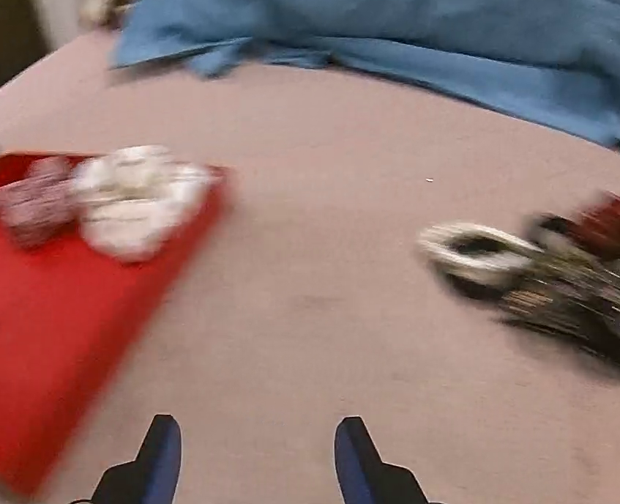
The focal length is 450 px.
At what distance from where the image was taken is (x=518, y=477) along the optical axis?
0.176 metres

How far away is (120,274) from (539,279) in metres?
0.260

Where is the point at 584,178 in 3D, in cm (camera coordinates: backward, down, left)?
(-36.0, -7.6, -25.7)

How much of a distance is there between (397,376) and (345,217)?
0.129 metres

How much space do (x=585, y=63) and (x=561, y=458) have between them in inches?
18.08

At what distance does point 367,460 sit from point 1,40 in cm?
129.8

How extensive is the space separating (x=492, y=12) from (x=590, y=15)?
0.121 metres

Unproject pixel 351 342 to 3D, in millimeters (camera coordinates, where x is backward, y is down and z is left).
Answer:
(-236, 48, -23)

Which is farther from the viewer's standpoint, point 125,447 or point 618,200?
point 618,200

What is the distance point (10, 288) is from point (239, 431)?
19.6 cm

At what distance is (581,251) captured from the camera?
23.4 cm

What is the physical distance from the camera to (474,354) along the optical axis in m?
0.229

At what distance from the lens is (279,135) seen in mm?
404

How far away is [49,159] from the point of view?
0.326 metres

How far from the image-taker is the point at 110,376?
0.206 metres

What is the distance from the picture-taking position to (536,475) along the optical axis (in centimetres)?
17.6

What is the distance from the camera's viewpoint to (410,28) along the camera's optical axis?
1.623 feet

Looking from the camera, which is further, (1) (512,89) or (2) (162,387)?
(1) (512,89)

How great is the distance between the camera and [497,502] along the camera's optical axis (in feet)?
0.550

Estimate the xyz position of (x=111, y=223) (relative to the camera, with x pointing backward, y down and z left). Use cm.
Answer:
(-27.1, -2.1, 12.7)

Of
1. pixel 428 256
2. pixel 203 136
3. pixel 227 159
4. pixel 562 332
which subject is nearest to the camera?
pixel 562 332

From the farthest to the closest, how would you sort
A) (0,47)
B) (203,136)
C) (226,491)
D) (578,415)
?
(0,47)
(203,136)
(578,415)
(226,491)

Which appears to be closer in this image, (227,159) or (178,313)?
(178,313)
